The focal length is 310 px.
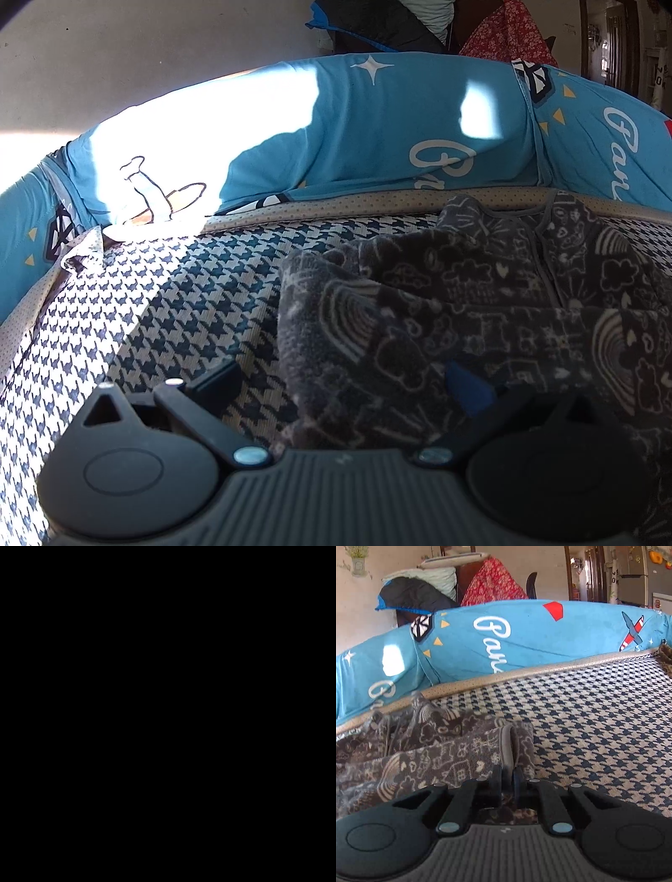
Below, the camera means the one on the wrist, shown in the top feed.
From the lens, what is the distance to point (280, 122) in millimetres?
318

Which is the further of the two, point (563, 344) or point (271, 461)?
point (563, 344)

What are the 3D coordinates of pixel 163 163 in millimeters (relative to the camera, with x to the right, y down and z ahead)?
(-238, -168, 340)

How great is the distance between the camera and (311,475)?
0.180 ft

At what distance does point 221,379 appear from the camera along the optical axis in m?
0.113

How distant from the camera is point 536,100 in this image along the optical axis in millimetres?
270

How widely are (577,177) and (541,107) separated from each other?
0.344ft

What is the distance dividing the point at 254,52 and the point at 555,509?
1.239 metres

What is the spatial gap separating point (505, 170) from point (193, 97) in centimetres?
39.4

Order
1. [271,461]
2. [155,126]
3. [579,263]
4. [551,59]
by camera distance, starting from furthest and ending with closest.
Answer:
[551,59]
[155,126]
[579,263]
[271,461]

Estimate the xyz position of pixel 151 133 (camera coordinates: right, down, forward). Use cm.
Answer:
(-25.5, -20.9, 32.0)

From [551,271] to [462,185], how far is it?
0.517 feet

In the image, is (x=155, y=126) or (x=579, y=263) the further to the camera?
(x=155, y=126)

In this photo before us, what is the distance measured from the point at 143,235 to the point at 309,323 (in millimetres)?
324

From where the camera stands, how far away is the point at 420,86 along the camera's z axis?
29.0cm

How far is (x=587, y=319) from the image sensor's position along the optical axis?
0.540 ft

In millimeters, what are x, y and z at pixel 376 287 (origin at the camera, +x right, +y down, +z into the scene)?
(21, -2, 198)

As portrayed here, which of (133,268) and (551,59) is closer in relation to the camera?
(133,268)

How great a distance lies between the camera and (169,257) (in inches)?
11.99

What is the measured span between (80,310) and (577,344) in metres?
0.449

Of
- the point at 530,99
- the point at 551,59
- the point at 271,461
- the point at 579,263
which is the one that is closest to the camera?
the point at 271,461

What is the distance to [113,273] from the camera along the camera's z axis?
0.296 metres

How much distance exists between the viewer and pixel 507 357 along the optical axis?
0.163 m
